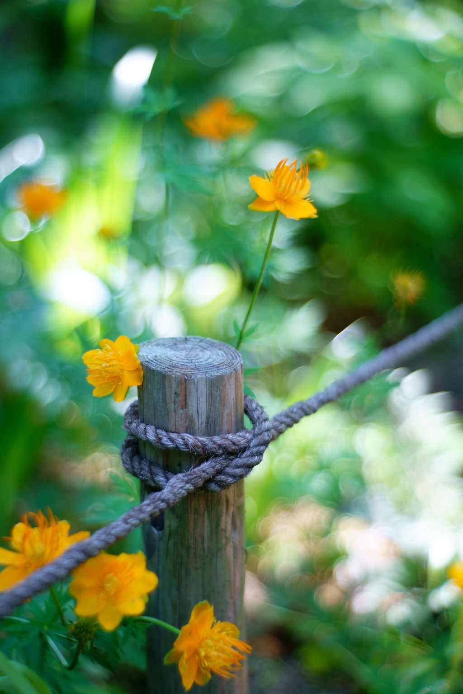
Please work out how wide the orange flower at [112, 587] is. 5.5 cm.
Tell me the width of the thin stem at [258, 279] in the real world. 0.3 cm.
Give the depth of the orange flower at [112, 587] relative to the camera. 43.1 cm.
